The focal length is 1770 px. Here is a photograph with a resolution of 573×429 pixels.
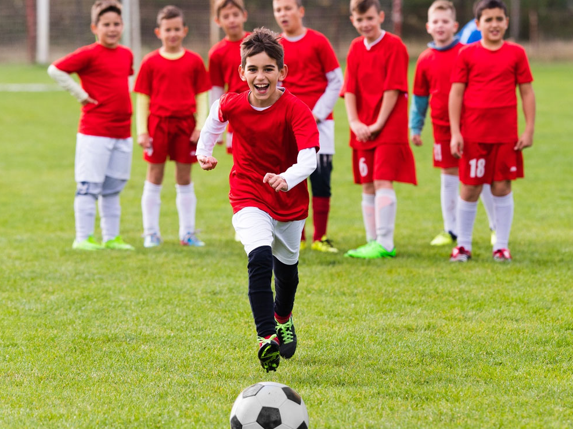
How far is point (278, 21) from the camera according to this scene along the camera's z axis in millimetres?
14688

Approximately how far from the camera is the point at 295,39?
47.9ft

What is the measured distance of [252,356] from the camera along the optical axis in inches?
361

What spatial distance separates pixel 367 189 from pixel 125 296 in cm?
356

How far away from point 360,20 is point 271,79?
17.8ft

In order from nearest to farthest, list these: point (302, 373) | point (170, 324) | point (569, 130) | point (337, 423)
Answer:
point (337, 423) → point (302, 373) → point (170, 324) → point (569, 130)

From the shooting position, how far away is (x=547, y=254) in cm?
1440

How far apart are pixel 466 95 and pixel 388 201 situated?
1.15 metres

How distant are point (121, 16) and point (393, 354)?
6436mm

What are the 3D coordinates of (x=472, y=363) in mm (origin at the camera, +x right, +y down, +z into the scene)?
(932, 747, 8881)

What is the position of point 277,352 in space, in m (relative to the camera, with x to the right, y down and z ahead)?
(-0.04, 0.64, 8.23)

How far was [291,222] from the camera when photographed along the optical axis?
908 cm

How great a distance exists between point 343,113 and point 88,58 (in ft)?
82.1

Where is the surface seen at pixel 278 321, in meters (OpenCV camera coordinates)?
(-0.04, 0.56, 9.27)

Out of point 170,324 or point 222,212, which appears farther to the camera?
point 222,212

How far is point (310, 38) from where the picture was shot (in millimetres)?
14554

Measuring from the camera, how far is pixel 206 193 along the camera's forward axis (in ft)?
70.5

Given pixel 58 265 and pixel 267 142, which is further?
pixel 58 265

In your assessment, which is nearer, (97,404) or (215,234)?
(97,404)

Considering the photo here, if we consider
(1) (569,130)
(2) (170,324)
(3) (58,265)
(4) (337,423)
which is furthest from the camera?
(1) (569,130)

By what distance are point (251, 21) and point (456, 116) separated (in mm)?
62431

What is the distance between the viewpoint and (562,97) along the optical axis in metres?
44.0

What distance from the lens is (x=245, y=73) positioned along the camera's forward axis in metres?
8.75
